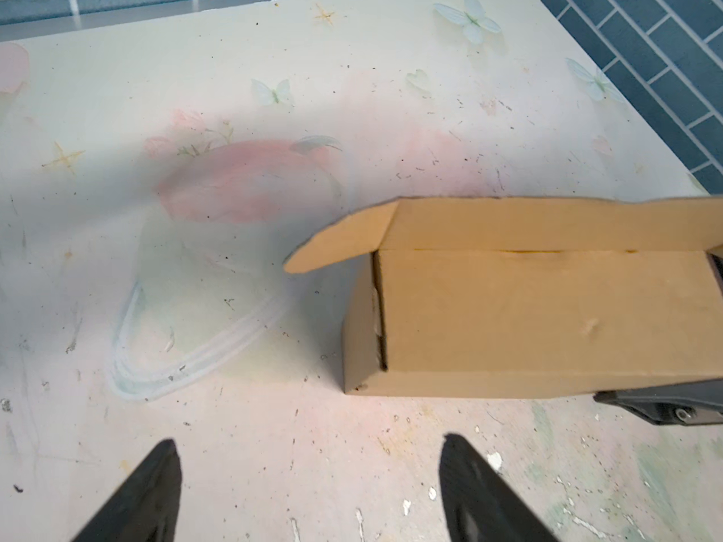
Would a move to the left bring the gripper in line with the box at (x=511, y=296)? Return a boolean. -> False
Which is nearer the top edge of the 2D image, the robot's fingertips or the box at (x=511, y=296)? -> The box at (x=511, y=296)
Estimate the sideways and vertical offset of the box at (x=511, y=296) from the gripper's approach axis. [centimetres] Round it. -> 11 to the right, 3 down
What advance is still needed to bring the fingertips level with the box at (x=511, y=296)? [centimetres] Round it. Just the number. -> 10
